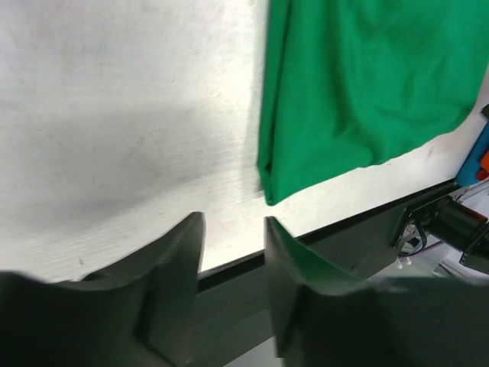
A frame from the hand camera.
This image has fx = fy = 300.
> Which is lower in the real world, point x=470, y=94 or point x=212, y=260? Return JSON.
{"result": "point x=212, y=260"}
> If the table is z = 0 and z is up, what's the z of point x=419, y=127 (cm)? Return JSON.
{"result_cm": 1.8}
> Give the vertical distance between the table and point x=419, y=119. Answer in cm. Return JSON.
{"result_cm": 1.6}
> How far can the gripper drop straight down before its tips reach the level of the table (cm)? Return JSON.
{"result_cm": 3.8}
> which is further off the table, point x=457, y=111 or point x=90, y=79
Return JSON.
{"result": "point x=457, y=111"}
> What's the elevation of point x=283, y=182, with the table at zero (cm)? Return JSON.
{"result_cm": 1.5}
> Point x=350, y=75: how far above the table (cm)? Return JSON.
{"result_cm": 1.7}
